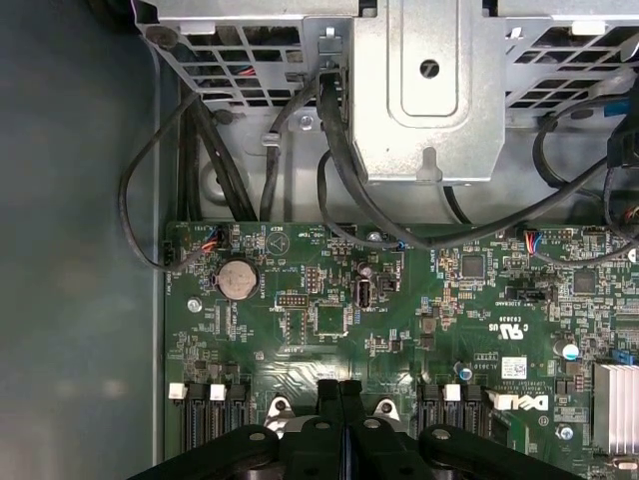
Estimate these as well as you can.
<question>What's the spatial distance between the coin battery seen at (238, 281) and point (192, 69)?</question>
<answer>101 mm.</answer>
<question>Please report the distance between the lens and the heat sink seen at (614, 405).</question>
<answer>194 mm.</answer>
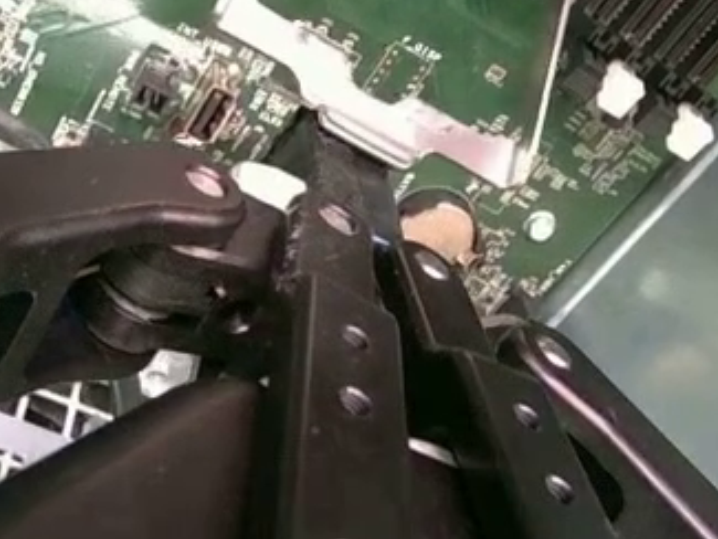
<question>What's the spatial distance between point (299, 188) and the open cpu cover seen at (389, 67)?</question>
<answer>62 mm.</answer>
<question>Please report the distance between the lens and point (376, 374).</question>
<answer>91 mm.</answer>
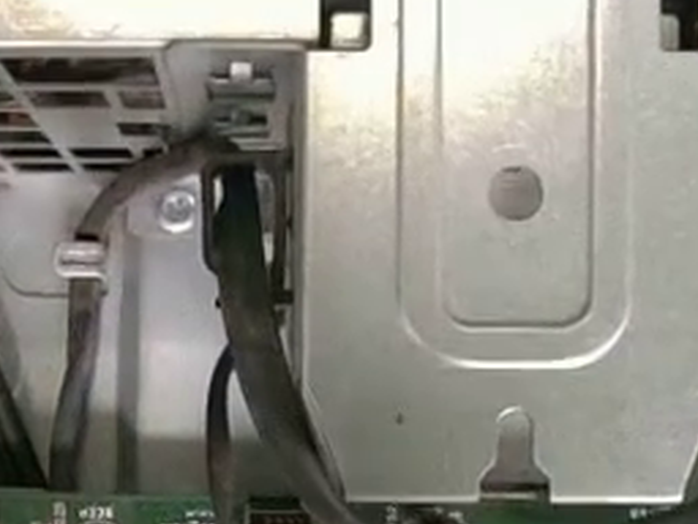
<question>What's the spatial distance between point (284, 508) and point (437, 361)?</question>
<answer>87 mm.</answer>
<question>Please report the distance between the lens and point (421, 25).</question>
<answer>130 mm.</answer>
